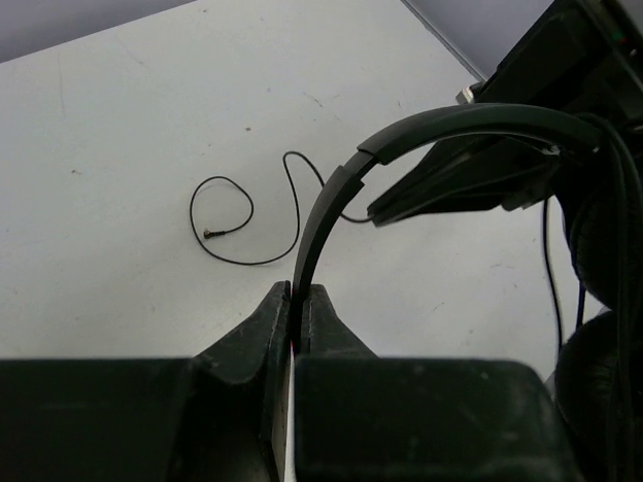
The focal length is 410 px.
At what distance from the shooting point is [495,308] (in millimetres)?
519

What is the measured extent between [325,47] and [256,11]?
0.379 ft

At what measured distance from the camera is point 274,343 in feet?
0.29

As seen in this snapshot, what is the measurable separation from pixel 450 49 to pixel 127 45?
1.691 ft

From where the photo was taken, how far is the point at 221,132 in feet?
1.68

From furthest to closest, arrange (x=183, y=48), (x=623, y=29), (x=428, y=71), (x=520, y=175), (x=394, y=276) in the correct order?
(x=428, y=71) > (x=183, y=48) > (x=394, y=276) > (x=520, y=175) > (x=623, y=29)

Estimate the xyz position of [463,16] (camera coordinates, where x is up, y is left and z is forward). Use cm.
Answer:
(38.7, -24.5, 70.0)

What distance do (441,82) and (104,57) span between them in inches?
19.27

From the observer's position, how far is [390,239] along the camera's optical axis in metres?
0.52

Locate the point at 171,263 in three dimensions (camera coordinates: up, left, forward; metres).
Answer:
(-0.024, 0.162, 0.434)

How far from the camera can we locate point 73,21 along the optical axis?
496mm

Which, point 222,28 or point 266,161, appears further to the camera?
point 222,28

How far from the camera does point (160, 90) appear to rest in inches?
20.12

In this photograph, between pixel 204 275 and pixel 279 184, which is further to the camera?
pixel 279 184

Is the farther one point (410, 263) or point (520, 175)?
point (410, 263)

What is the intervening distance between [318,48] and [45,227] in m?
0.44

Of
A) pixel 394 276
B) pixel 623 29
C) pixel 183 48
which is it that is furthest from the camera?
pixel 183 48

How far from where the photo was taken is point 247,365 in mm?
75

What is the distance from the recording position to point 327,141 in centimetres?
54.8

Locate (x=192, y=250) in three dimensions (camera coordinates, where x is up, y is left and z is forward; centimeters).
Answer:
(-1.1, 14.3, 44.5)

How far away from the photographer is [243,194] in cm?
48.7

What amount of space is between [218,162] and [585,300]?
1.734ft

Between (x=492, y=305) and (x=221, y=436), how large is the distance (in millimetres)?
526
